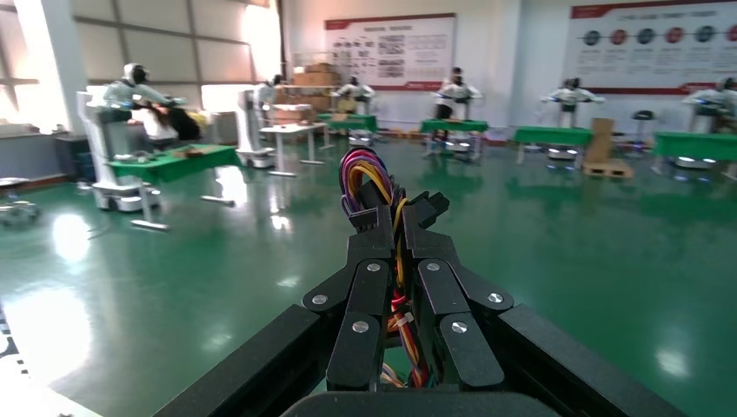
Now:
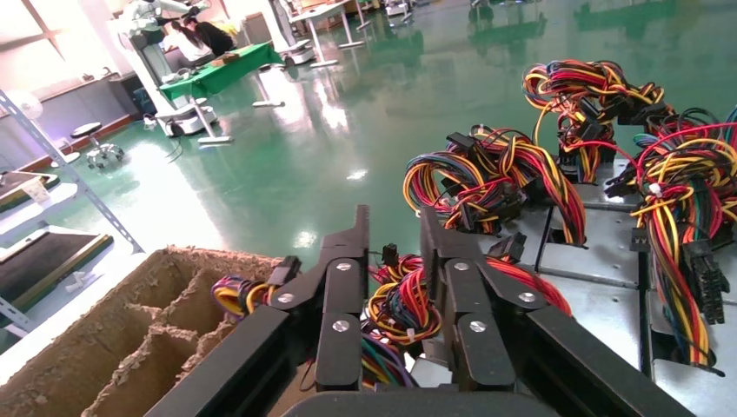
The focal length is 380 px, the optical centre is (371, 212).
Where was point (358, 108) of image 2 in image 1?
[305, 221]
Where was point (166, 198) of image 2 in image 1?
[74, 279]
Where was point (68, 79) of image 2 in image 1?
[9, 125]
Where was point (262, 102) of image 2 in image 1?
[211, 196]
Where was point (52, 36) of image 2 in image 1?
[14, 84]
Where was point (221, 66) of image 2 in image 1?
[181, 158]
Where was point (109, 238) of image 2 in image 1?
out of view
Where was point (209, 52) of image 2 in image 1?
[173, 136]
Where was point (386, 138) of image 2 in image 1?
[325, 262]
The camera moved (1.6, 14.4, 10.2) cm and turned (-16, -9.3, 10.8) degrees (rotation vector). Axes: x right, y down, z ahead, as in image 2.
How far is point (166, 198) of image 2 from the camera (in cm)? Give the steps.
In image 1: (74, 279)
Lens distortion: small
Without the rotation = (74, 279) rotated by (16, 9.3, -10.8) degrees = (174, 214)
Shift in y = 214 - 198 = 16 px
Pixels from centre = 214 - 212 = 2 px
Depth = (focal length × move down - pixels from centre × move ahead) / shift = (380 × 14.4 - 2 × 10.2) / 16 = (5472 - 20.4) / 16 = 5451.6 / 16 = 340.7 cm
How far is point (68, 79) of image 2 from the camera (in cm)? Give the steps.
In image 1: (9, 125)
Lens distortion: small
Without the rotation = (9, 125) rotated by (16, 9.3, -10.8) degrees = (72, 87)
Shift in y = 87 - 79 = 8 px, too small to triangulate
Depth ≈ 587.0 cm
